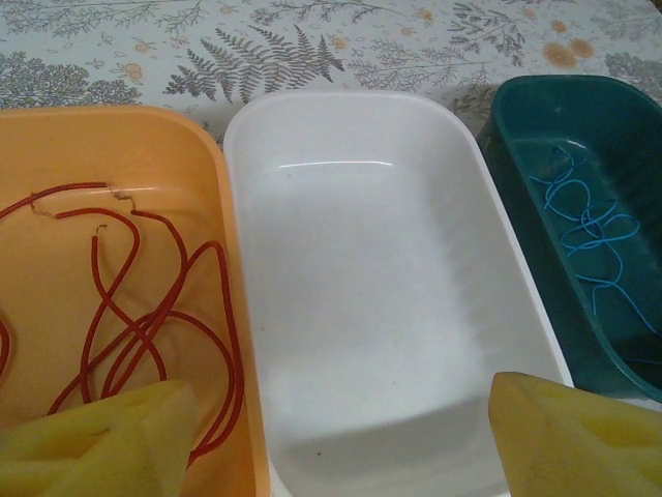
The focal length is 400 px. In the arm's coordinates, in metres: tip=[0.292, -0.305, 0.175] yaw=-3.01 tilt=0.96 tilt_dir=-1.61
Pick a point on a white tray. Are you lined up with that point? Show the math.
White tray: at (351, 134)
Where the gripper would land if lowered straight down: (280, 434)
Offset right in the image ≈ 0.037 m
Offset up in the image ≈ 0.194 m
Image right, in the arm's axes = (cos(yaw), sin(yaw)) = (cos(-3.01), sin(-3.01)) = (-0.991, -0.131)
Image up, in the arm's axes = (-sin(yaw), cos(yaw)) = (0.131, -0.991)
Move = offset right * image right + offset up * image up = 0.037 * (-0.991, -0.131) + 0.194 * (0.131, -0.991) = (-0.011, -0.197) m
New position = tip + move = (0.292, -0.305) + (-0.011, -0.197) = (0.281, -0.502) m
Distance to move = sqrt((-0.011)^2 + (-0.197)^2) = 0.197 m
Lined up (within 0.02 m)? 0.197 >= 0.02, so no
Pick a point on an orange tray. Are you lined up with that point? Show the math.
Orange tray: at (61, 144)
Where the gripper would land if lowered straight down: (280, 434)
Offset right in the image ≈ -0.136 m
Offset up in the image ≈ 0.146 m
Image right, in the arm's axes = (cos(yaw), sin(yaw)) = (cos(-3.01), sin(-3.01)) = (-0.991, -0.131)
Image up, in the arm's axes = (-sin(yaw), cos(yaw)) = (0.131, -0.991)
Move = offset right * image right + offset up * image up = -0.136 * (-0.991, -0.131) + 0.146 * (0.131, -0.991) = (0.154, -0.127) m
New position = tip + move = (0.292, -0.305) + (0.154, -0.127) = (0.446, -0.432) m
Distance to move = sqrt(0.154^2 + (-0.127)^2) = 0.200 m
Lined up (within 0.02 m)? 0.200 >= 0.02, so no
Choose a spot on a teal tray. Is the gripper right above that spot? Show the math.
Teal tray: at (538, 114)
Where the gripper would land if lowered straight down: (280, 434)
Offset right in the image ≈ 0.202 m
Offset up in the image ≈ 0.246 m
Image right, in the arm's axes = (cos(yaw), sin(yaw)) = (cos(-3.01), sin(-3.01)) = (-0.991, -0.131)
Image up, in the arm's axes = (-sin(yaw), cos(yaw)) = (0.131, -0.991)
Move = offset right * image right + offset up * image up = 0.202 * (-0.991, -0.131) + 0.246 * (0.131, -0.991) = (-0.168, -0.270) m
New position = tip + move = (0.292, -0.305) + (-0.168, -0.270) = (0.124, -0.575) m
Distance to move = sqrt((-0.168)^2 + (-0.270)^2) = 0.318 m
Lined up (within 0.02 m)? 0.318 >= 0.02, so no
